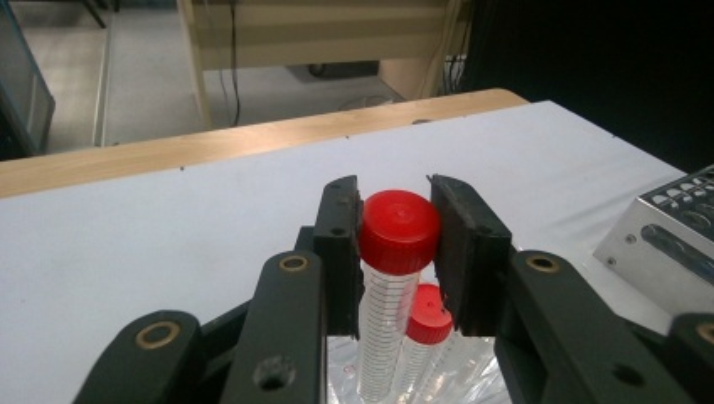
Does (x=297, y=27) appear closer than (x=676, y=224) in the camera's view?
No

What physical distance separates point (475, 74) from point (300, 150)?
1.30 m

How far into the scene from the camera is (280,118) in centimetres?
185.7

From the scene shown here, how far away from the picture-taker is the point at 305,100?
6.728ft

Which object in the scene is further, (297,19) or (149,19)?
(149,19)

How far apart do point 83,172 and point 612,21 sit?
1.23 meters

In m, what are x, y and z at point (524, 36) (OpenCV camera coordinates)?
(0.586, -0.571, 1.253)

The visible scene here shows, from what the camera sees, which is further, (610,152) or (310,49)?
(310,49)

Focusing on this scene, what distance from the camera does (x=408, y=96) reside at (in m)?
2.11

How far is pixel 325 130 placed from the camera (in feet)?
1.70

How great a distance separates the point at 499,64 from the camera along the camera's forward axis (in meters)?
1.38

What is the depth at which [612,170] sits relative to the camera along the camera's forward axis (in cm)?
47.2

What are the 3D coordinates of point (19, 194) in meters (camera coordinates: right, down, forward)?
(-0.333, -0.007, 0.359)

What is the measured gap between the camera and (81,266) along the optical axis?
281mm

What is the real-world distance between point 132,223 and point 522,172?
1.404ft

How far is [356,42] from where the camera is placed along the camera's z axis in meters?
1.62

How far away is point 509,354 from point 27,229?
38.3 centimetres
